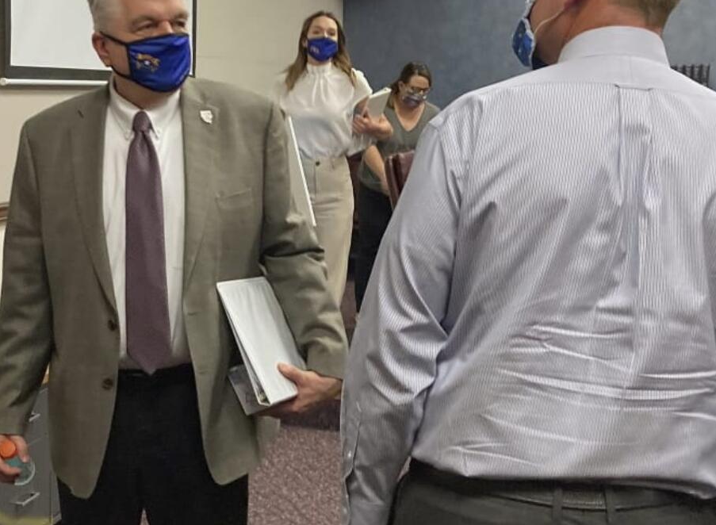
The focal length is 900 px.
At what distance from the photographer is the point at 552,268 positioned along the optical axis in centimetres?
103

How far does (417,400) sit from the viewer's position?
43.9 inches

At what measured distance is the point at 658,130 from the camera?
1042 mm

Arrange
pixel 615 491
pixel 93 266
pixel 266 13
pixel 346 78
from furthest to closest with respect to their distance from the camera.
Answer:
pixel 266 13, pixel 346 78, pixel 93 266, pixel 615 491

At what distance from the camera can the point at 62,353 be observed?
157 centimetres

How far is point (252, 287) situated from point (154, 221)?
0.69 ft

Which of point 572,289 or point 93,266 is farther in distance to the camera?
point 93,266

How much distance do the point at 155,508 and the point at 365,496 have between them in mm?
587

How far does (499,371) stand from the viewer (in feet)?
3.44

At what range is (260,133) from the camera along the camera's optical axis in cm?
163

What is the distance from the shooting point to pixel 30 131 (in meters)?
1.59

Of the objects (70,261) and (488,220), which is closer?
(488,220)

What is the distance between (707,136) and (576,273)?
0.23 m

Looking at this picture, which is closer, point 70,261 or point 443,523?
point 443,523

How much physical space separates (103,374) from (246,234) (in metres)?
0.34

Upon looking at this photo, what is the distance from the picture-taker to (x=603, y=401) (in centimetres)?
101

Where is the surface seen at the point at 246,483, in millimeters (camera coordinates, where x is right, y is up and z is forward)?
(-209, -417, 1701)

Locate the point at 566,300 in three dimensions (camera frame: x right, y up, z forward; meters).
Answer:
(0.24, -0.04, 1.03)

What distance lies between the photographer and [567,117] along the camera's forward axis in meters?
1.05

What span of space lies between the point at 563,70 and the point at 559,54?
4.7 inches

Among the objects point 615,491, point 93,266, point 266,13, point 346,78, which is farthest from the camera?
point 266,13

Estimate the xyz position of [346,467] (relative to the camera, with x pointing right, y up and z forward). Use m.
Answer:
(-0.01, -0.27, 1.18)

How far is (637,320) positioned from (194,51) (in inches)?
148
